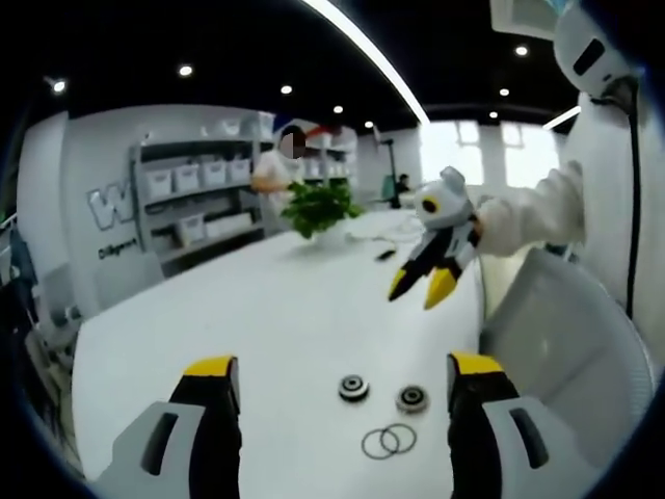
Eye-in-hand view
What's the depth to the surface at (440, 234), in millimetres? approx. 298 mm
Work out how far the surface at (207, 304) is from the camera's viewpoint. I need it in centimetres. approx. 58.4 cm
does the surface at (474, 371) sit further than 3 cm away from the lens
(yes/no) yes
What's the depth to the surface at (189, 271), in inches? approx. 36.1 in
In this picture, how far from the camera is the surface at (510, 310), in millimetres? approx. 293 mm
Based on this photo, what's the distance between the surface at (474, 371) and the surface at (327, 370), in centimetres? approx. 29.6 cm
